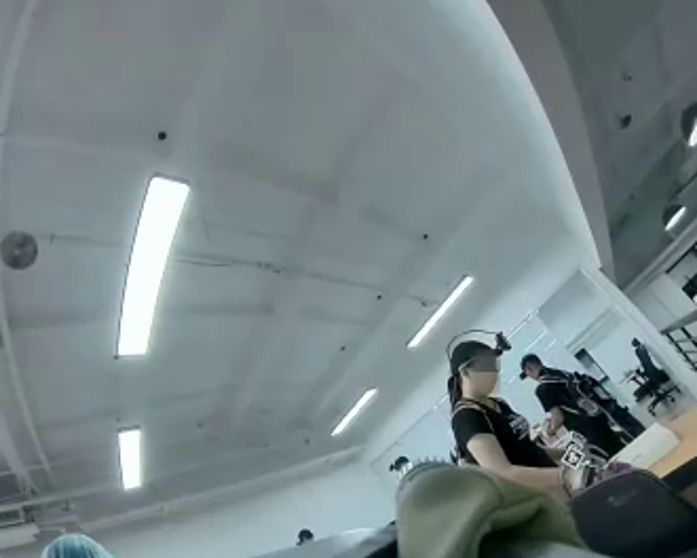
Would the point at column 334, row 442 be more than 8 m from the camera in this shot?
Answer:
no
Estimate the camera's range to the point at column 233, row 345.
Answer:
approx. 3.83 m
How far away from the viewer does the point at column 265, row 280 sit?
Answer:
approx. 3.46 m
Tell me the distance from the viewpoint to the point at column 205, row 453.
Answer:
approx. 4.46 m
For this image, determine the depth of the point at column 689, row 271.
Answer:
approx. 4.06 m
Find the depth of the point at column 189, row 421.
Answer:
approx. 4.28 m
